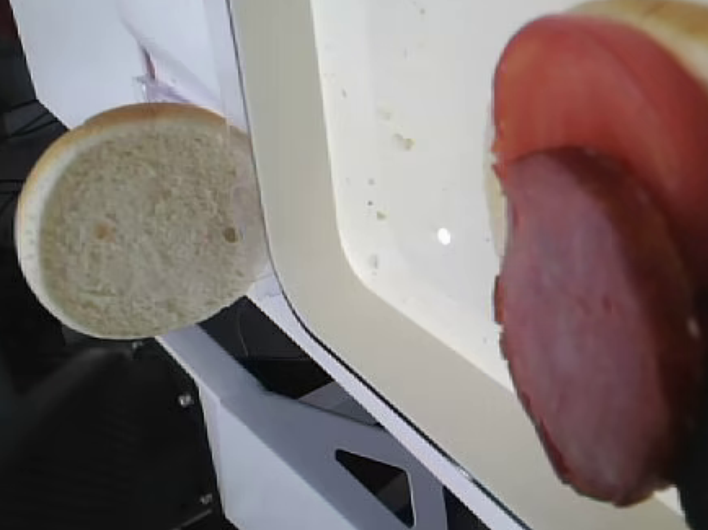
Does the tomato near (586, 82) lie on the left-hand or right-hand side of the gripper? right
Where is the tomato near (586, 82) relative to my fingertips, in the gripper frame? 1.2 in to the right / 1.7 in up / 1.3 in forward
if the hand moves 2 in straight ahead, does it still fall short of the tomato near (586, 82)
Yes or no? No
